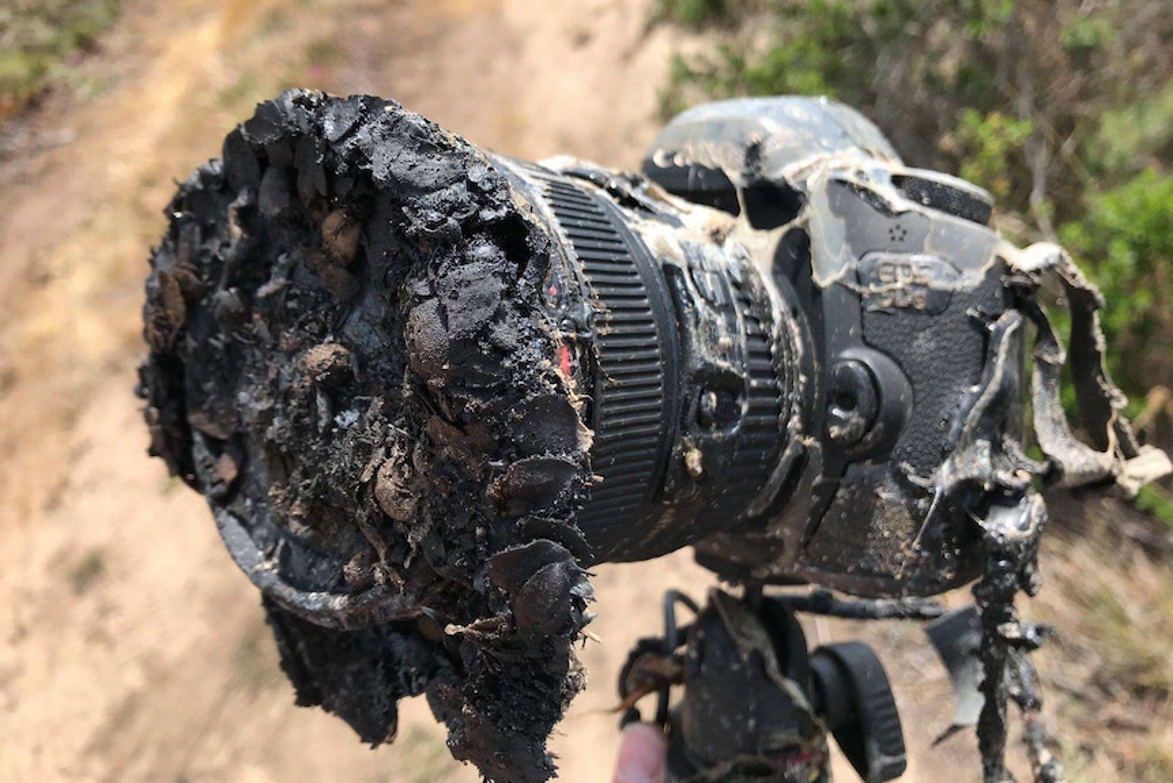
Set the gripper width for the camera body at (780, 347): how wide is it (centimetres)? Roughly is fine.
around 13cm
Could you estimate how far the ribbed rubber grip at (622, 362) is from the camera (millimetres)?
around 274mm
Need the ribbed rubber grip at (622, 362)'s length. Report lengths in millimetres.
around 78mm
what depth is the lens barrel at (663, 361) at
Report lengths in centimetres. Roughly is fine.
around 28cm
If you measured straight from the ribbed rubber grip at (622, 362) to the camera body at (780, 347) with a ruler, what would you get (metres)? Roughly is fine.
around 0.07m
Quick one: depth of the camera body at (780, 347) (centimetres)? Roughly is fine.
around 33cm
